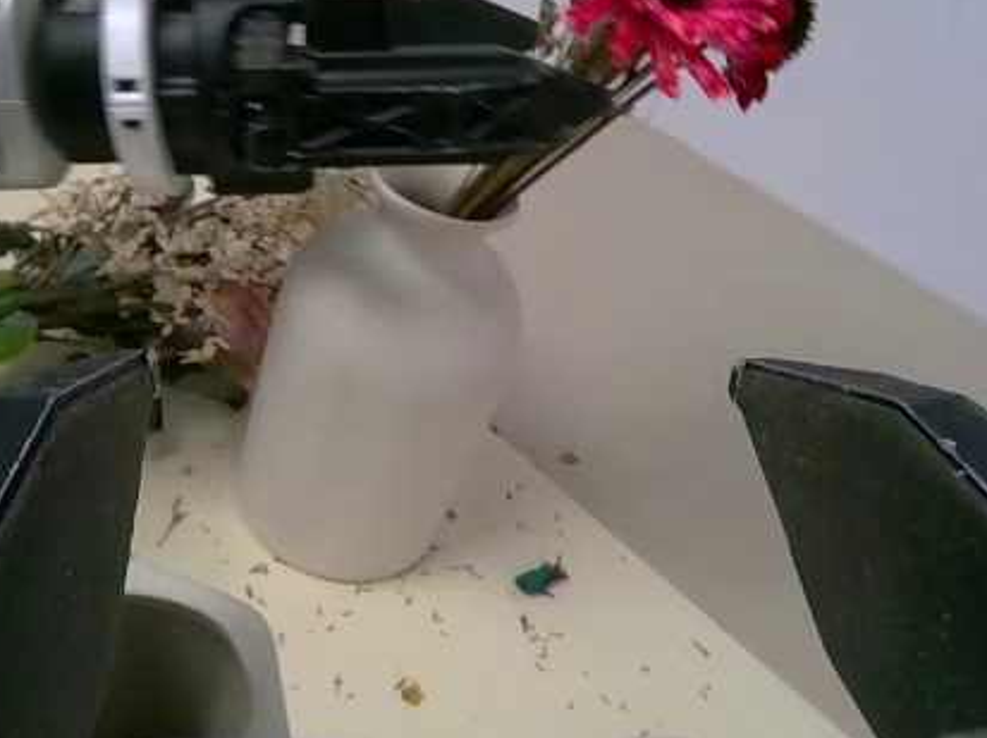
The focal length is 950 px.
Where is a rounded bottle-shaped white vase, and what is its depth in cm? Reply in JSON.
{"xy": [395, 330], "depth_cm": 26.7}
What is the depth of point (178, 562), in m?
0.310
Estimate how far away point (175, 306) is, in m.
0.342
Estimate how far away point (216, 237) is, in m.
0.354
